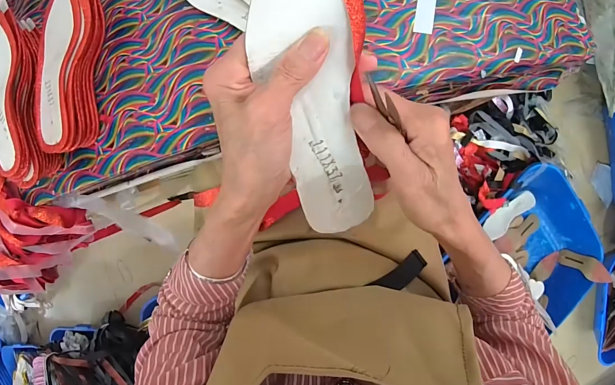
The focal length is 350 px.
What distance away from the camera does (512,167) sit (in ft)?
3.055

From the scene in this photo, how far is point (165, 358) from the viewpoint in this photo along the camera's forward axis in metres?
0.269

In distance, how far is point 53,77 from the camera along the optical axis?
0.335 m

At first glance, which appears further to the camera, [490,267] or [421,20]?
[421,20]

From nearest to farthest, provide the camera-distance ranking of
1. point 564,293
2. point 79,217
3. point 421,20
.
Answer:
point 421,20, point 79,217, point 564,293

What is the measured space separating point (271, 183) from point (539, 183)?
41.87 inches

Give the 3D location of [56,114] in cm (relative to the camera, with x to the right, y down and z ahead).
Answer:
(-31.2, -9.9, 34.0)

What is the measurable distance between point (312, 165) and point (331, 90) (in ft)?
0.184

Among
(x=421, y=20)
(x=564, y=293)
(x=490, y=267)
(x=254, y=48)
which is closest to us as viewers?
(x=254, y=48)

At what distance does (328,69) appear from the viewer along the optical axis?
0.716 ft

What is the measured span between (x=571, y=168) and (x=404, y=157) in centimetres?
122.9

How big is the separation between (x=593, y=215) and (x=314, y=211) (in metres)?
1.363

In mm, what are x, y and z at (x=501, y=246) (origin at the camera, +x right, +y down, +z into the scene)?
(608, 164, 957)

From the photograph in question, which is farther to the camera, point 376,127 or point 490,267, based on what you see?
point 490,267

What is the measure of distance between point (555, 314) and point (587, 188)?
1.644 ft

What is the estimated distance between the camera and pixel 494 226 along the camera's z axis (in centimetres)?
100.2

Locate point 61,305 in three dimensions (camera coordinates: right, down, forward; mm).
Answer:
(-1171, 532, 1278)

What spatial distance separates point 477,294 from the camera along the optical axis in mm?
302

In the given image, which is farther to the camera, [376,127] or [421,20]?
[421,20]

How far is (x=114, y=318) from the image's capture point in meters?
0.993

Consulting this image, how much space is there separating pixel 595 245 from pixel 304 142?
48.00 inches

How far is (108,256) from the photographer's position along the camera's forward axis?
1188mm

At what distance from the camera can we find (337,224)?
0.950 ft
